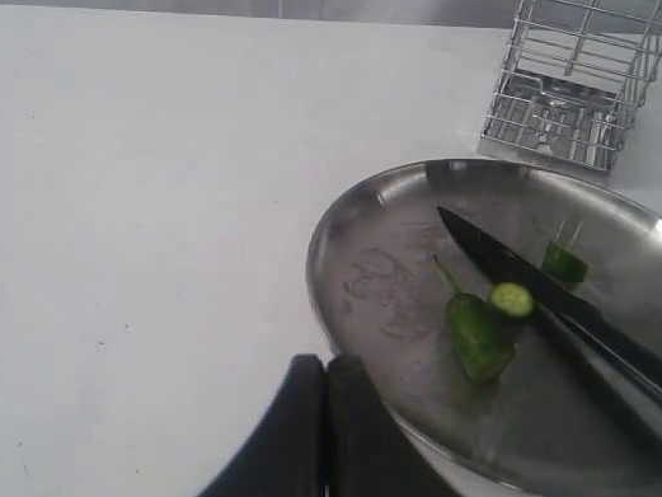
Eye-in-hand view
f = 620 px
measured depth of point (475,435) ... 287 millimetres
distance camera to point (71,12) ... 662 millimetres
point (535,150) distance from lens ... 501 millimetres
